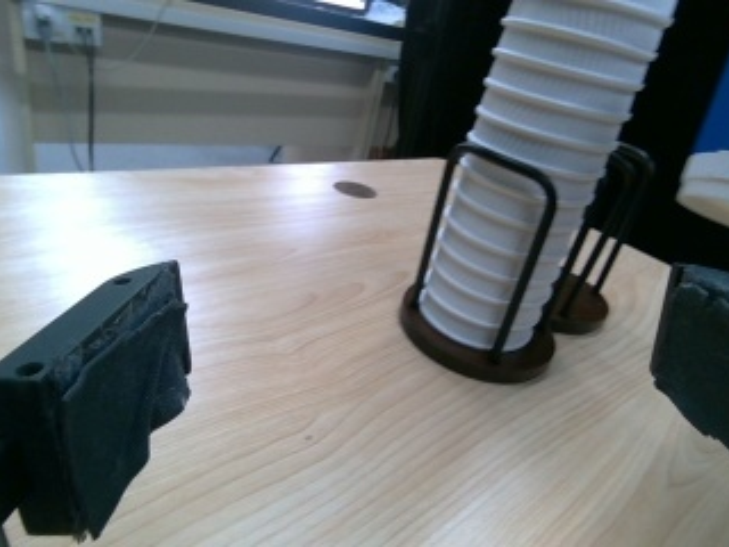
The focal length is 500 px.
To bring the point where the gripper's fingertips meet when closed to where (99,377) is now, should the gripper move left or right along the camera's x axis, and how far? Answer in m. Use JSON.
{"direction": "left", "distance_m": 0.046}

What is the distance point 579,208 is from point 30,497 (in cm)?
27.2

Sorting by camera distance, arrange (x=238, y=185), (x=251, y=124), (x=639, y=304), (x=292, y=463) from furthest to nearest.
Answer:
(x=251, y=124), (x=238, y=185), (x=639, y=304), (x=292, y=463)

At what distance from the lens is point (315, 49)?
1721 mm

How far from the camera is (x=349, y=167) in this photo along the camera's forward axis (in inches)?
24.67

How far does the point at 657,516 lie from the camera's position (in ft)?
0.767

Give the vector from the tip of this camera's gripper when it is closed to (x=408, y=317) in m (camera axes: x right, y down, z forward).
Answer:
(0.018, 0.021, 0.210)

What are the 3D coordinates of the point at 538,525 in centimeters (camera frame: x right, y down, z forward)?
(7.7, 11.1, 21.6)

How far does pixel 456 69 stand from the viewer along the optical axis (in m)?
1.553

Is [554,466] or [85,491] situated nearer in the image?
[85,491]

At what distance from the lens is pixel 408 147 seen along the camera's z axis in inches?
66.18

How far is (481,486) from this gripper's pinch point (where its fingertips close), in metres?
0.153

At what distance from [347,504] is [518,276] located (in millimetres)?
153

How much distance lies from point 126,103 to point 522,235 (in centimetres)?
148.4

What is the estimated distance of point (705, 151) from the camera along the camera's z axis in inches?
7.16

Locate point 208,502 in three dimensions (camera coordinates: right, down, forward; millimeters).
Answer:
(-62, 90, 195)

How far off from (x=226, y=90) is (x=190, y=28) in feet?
0.694

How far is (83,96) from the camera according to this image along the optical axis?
1.361 metres

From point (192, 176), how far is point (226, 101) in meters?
1.259

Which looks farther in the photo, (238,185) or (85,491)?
(238,185)

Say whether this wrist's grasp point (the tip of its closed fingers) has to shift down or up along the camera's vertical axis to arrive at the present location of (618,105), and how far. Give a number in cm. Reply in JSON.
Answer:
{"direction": "up", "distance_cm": 9.1}

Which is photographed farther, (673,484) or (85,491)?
(673,484)

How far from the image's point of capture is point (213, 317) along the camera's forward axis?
29.9 cm

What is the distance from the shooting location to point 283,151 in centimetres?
252.6

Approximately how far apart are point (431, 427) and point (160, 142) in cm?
154.5

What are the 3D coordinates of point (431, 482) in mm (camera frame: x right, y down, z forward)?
(31, 95, 225)

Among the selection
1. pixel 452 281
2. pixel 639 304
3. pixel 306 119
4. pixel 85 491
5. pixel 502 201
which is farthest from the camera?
pixel 306 119
